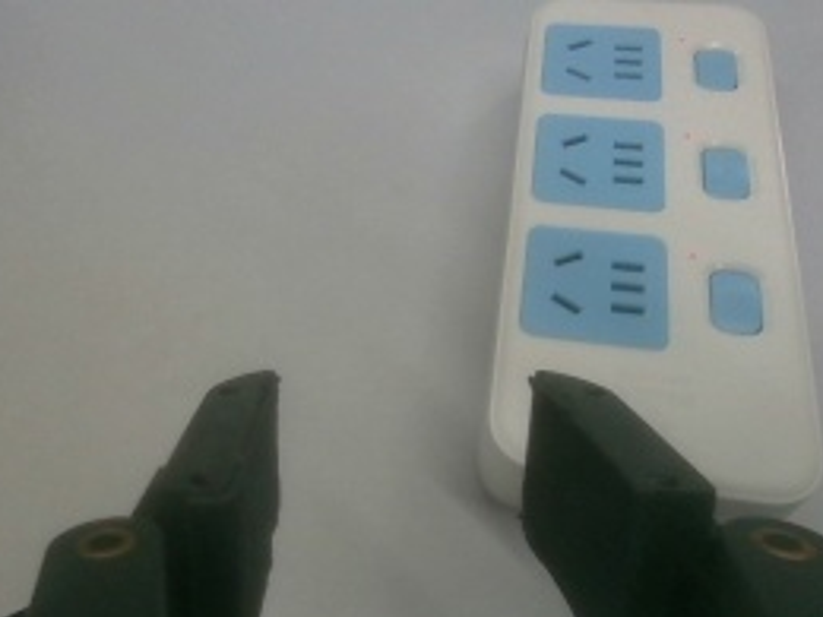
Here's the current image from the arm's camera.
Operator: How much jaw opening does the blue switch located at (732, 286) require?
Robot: 1.2 cm
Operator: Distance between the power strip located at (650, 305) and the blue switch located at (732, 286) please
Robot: 2.1 cm
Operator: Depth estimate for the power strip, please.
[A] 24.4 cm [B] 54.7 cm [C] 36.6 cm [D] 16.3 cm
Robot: D
